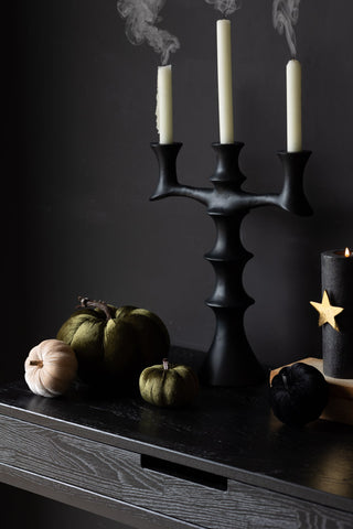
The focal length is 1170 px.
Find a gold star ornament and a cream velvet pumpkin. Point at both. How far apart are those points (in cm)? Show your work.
Gold star ornament: pixel (327, 311), depth ≈ 167.8 cm
Cream velvet pumpkin: pixel (50, 368), depth ≈ 175.9 cm
Gap across the image ≈ 41.4 cm
Depth gap = 175.9 - 167.8 = 8.1 cm
Distance = √(gap across the image² + depth gap²) = √(41.4² + 8.1²) = 42.2 cm
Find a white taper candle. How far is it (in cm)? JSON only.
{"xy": [225, 82], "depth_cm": 180.3}
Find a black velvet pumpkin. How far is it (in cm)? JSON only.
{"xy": [298, 393], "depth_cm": 161.2}
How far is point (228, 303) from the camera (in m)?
1.819
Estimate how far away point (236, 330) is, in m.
1.829
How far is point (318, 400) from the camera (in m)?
1.621
